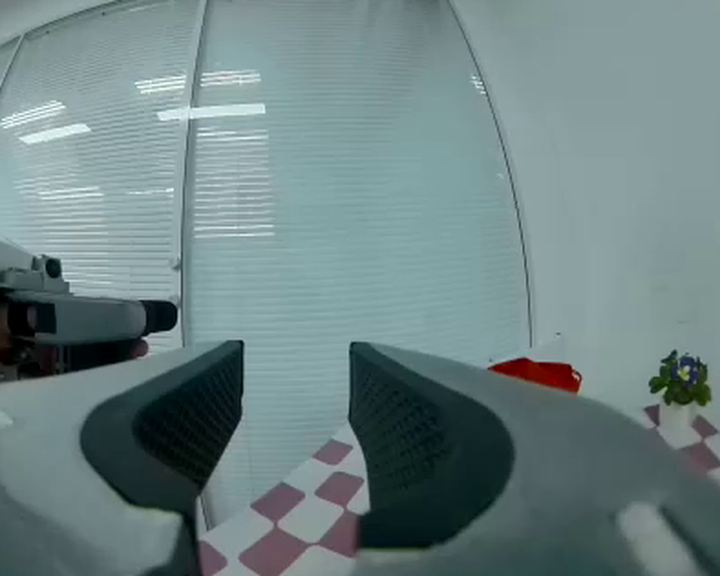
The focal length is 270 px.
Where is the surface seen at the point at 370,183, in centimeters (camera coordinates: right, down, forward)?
(3.8, -31.0, 79.8)

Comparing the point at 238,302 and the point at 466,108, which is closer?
the point at 238,302

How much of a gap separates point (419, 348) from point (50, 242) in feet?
4.118

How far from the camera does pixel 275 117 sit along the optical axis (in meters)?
0.717

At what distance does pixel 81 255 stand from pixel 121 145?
1.279ft

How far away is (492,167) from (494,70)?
0.427 metres

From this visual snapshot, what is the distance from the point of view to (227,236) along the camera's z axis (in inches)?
28.18

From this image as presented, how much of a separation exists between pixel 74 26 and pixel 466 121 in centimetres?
181.1

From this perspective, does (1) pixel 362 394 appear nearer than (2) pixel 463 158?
Yes

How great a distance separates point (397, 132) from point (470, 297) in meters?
0.576

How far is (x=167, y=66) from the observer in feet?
1.967

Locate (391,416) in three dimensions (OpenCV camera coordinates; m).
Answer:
(0.010, 0.038, 0.085)

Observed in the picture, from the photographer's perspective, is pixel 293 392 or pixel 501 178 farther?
pixel 501 178

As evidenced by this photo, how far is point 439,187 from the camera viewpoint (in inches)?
33.46

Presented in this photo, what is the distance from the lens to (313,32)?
72.0cm

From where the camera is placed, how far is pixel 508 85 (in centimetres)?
86.9

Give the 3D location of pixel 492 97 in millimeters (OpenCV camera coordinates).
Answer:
(535, -669, 856)

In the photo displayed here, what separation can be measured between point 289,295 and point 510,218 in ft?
2.548

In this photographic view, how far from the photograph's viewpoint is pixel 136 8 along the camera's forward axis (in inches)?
20.83

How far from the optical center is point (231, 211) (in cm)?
71.2

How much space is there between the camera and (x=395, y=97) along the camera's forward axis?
0.802 m
